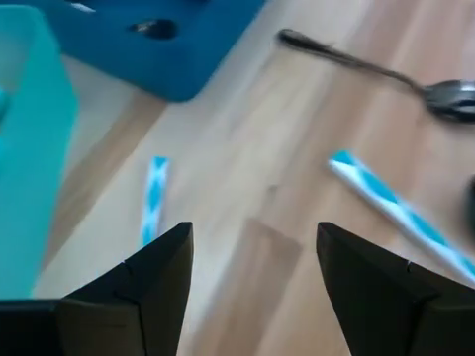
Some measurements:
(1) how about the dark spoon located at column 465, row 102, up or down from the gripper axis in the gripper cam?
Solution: Up
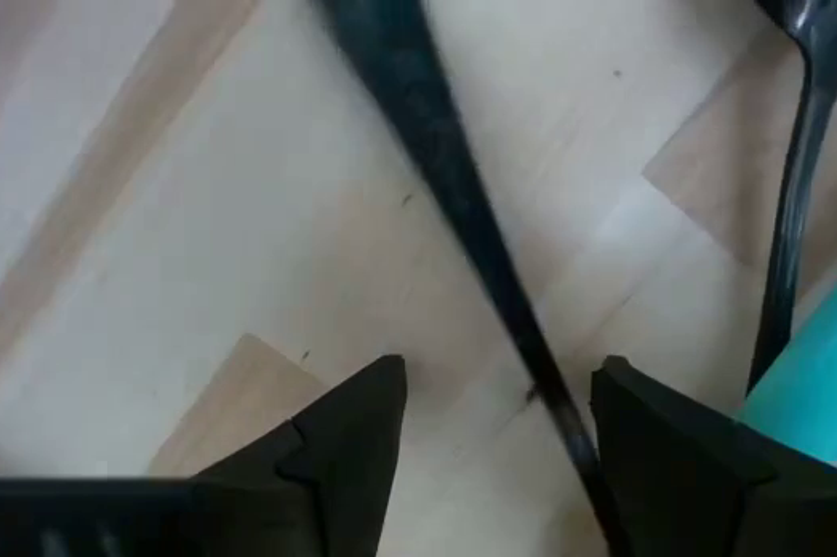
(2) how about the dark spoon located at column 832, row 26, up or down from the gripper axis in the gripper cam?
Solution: Up
